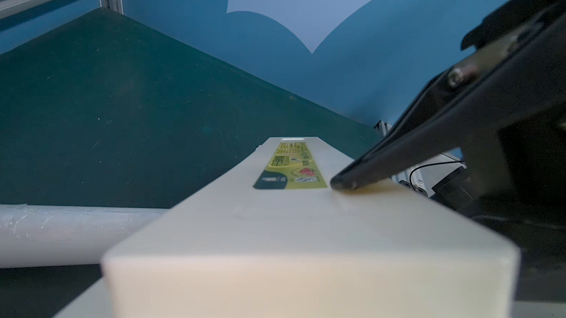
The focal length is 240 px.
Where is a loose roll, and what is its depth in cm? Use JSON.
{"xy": [27, 231], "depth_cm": 19.5}
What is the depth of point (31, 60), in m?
0.354
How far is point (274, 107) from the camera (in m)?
0.500
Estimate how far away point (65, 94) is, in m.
0.343
